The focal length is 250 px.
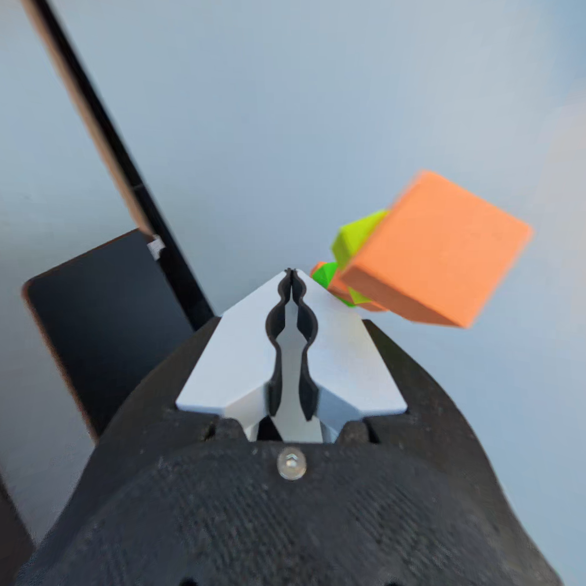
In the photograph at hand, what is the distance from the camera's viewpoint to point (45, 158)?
194 mm

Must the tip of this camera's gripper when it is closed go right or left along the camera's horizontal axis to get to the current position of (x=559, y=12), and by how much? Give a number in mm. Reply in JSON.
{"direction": "right", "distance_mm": 267}

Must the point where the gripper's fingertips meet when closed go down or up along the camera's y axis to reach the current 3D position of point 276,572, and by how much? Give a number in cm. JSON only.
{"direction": "down", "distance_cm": 5.7}

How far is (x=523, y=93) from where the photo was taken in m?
0.235

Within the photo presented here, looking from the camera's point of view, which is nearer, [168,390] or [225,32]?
[168,390]

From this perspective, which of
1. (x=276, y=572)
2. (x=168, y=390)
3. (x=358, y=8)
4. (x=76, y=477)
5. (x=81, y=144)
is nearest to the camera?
(x=276, y=572)

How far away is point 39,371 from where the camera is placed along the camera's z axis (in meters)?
0.180

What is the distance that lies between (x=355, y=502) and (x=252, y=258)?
176mm

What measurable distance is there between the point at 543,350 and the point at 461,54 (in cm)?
28.4

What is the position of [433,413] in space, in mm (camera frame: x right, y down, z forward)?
(36, 31, 63)

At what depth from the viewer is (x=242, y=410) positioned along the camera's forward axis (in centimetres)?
6.6

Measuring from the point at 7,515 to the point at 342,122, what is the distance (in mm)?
383

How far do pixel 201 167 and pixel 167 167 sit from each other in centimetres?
2.8

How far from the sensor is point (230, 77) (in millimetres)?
213

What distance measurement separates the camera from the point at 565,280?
0.729 ft

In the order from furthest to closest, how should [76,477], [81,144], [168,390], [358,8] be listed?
[358,8] → [81,144] → [76,477] → [168,390]

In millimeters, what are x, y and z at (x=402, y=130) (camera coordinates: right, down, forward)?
(99, -147, 222)

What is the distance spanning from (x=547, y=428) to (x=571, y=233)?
0.176 m

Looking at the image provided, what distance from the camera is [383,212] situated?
0.078m

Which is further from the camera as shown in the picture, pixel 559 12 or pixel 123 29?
pixel 559 12

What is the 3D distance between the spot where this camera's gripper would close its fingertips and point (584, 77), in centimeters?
36.0

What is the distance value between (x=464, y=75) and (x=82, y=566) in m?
0.370

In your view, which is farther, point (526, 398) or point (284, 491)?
point (526, 398)

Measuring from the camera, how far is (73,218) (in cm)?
19.2

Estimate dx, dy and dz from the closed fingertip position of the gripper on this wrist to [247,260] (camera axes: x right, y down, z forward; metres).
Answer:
(-0.038, -0.012, 0.048)

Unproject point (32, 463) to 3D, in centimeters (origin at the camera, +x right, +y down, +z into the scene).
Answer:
(-18.4, 12.1, 17.4)

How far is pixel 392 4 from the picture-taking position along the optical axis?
23.2 cm
